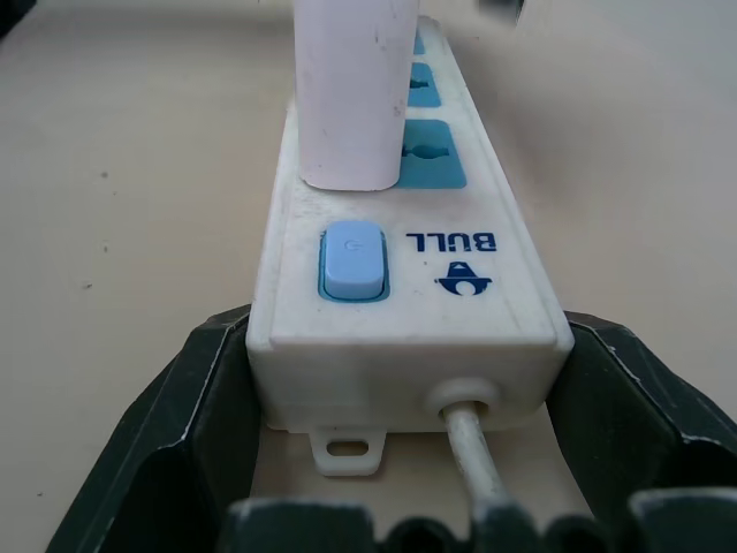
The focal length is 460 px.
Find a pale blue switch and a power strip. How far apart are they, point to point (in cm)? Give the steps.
Pale blue switch: at (354, 248), depth ≈ 8.2 cm
Power strip: at (405, 302), depth ≈ 7.8 cm
Offset in the image plane ≈ 1.3 cm
Depth offset = 8.2 − 7.8 = 0.4 cm
Total distance = √(offset in the image plane² + depth offset²) = √(1.3² + 0.4²) = 1.4 cm
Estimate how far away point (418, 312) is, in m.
0.077
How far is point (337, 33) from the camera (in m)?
0.078
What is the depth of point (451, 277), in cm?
8.3
